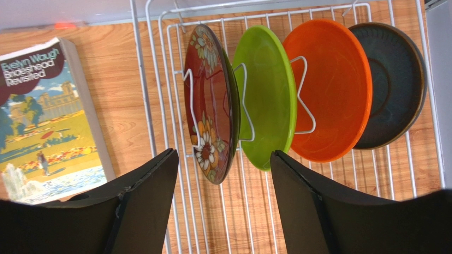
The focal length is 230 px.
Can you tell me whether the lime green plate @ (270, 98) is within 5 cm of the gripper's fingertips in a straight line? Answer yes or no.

No

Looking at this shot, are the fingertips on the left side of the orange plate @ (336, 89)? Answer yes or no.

Yes

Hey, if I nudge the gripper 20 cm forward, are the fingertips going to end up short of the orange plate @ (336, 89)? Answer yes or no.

No

